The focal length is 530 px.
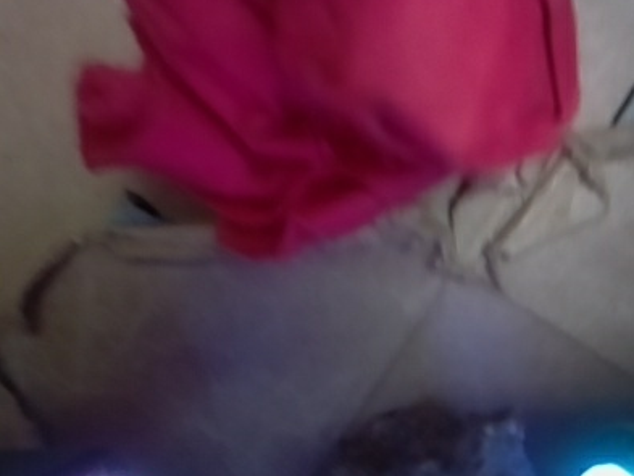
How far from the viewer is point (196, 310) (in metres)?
0.09

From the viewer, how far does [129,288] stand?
0.09 m

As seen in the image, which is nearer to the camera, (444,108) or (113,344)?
(444,108)

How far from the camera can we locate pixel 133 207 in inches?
3.22

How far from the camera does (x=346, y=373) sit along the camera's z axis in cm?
8.5

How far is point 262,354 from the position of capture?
0.281ft

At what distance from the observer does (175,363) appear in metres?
0.09

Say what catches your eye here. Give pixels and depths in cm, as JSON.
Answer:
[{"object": "red paper ball", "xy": [326, 63], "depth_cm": 4.4}]

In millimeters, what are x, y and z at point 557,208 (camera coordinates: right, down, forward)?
(36, -5, 79)

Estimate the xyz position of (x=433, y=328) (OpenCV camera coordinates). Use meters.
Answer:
(0.019, 0.014, 0.084)

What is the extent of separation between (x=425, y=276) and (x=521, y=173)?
2.1cm

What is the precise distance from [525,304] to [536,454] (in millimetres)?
26

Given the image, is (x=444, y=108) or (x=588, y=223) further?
(x=588, y=223)

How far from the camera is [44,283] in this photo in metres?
0.09

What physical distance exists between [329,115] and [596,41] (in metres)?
0.06

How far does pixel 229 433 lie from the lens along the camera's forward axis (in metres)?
0.09

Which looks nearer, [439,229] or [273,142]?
[273,142]
